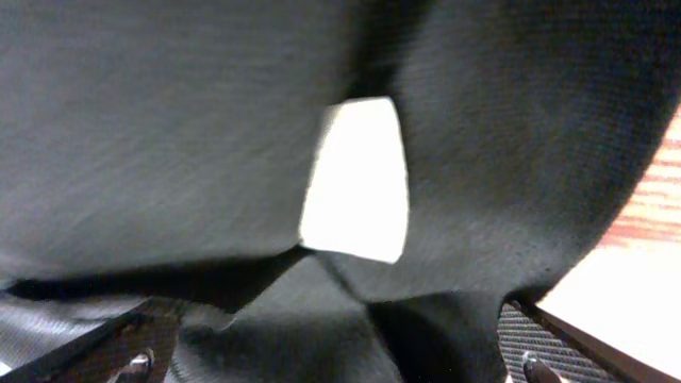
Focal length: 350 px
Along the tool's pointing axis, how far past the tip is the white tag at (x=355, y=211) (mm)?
17 mm.
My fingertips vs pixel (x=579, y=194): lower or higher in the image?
Lower.
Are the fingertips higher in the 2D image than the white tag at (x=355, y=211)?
No.
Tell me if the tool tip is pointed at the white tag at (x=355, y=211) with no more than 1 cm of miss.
No.
